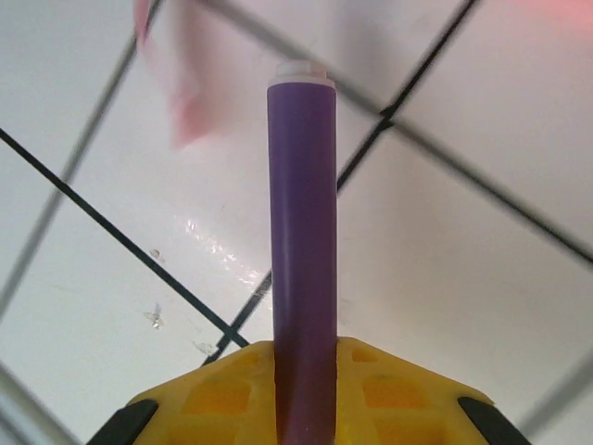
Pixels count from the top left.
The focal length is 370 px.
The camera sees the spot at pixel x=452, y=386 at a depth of 6.6 centimetres.
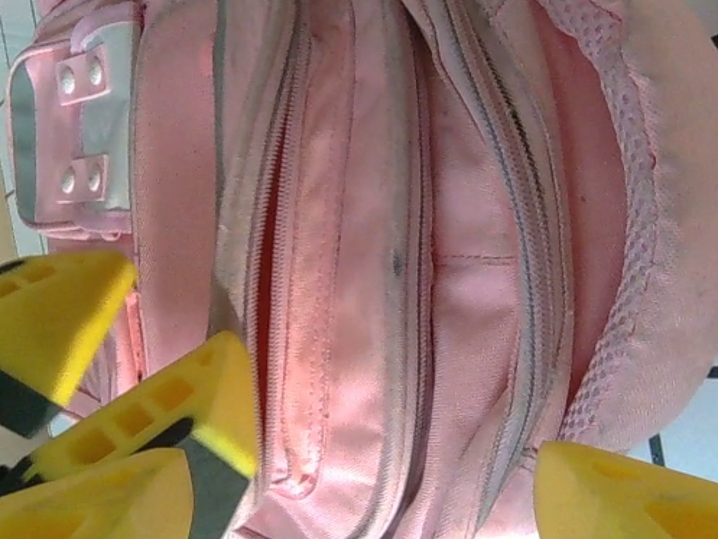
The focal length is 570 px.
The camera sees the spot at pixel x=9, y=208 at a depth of 68.8 centimetres.
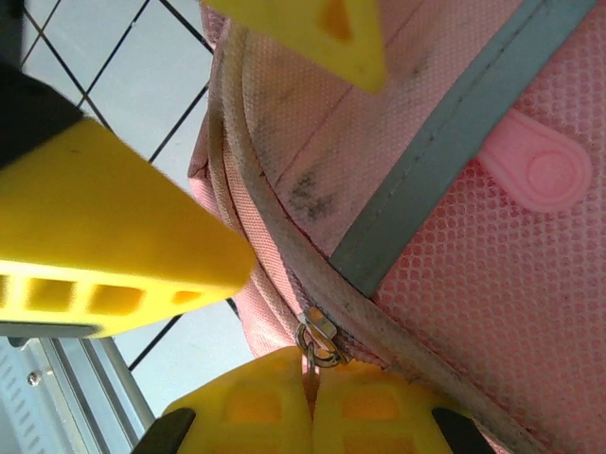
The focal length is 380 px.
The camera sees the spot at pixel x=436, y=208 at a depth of 7.5 centimetres.
